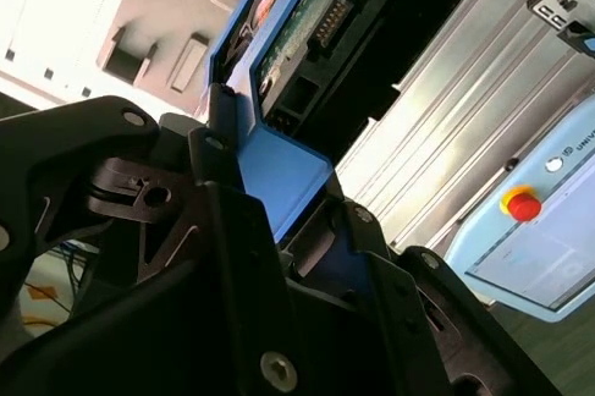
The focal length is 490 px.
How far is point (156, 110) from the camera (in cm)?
49.8
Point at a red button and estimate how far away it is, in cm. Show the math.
Location: (524, 205)
Edge pixels: (513, 196), (534, 218)
Size in the image = √((534 − 513)² + (218 − 196)²) = 30 px
Physical size ≈ 3.1 cm
Depth = focal length × physical size / size in the image = 490 × 3.1 / 30 = 50.6 cm
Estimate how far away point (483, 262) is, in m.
0.551
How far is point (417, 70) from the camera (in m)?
0.478
